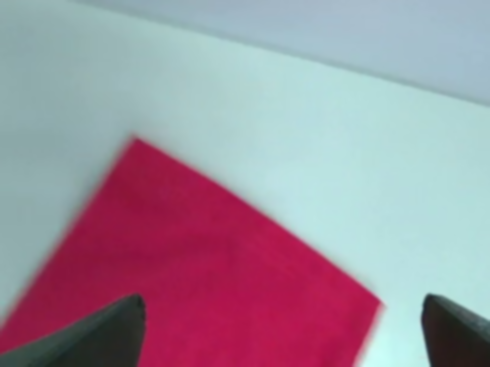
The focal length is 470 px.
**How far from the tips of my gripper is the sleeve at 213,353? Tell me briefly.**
My estimate: 13.8 cm.

